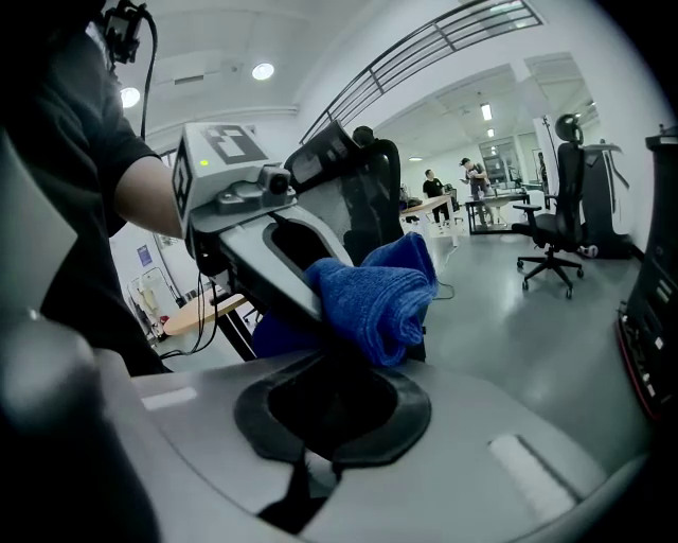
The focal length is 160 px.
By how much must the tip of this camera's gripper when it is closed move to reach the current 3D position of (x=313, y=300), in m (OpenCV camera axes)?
(-0.013, -0.030, 0.011)

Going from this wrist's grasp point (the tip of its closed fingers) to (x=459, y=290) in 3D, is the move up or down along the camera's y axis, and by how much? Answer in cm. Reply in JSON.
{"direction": "down", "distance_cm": 13.8}

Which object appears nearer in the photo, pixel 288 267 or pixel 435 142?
pixel 288 267

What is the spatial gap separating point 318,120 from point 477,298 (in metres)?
5.181

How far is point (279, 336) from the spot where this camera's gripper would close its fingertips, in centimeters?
4.7

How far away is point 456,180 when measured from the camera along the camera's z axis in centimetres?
418.4

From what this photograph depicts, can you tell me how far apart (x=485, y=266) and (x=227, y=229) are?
2187 mm

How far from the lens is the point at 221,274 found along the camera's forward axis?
147 millimetres

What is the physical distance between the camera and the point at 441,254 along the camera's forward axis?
2076 mm

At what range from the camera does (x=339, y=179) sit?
0.517 m

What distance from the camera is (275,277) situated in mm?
115

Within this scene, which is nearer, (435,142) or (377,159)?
(377,159)

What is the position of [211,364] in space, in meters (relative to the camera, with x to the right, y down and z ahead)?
(-1.716, 1.268, 1.632)

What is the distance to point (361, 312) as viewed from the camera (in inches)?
3.72

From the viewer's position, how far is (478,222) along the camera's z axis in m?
2.891

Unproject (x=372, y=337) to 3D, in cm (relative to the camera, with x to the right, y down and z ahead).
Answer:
(2.0, 4.0, 9.0)

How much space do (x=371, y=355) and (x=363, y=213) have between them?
46.8 centimetres

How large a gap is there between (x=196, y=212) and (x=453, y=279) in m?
1.909

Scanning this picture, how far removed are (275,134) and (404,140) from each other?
379.2cm

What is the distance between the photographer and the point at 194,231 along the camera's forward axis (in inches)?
4.10

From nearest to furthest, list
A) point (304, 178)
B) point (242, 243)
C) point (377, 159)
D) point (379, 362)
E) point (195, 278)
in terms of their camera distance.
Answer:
1. point (379, 362)
2. point (242, 243)
3. point (377, 159)
4. point (304, 178)
5. point (195, 278)

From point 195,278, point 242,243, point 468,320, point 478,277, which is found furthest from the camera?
point 195,278

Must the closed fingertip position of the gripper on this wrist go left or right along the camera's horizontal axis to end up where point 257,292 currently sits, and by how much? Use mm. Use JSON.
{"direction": "left", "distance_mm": 58}

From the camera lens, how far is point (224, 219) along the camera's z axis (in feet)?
0.374

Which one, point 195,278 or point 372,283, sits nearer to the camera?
point 372,283

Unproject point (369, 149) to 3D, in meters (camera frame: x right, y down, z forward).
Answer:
(0.089, -0.359, 0.408)

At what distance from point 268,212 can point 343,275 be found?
3.67 inches
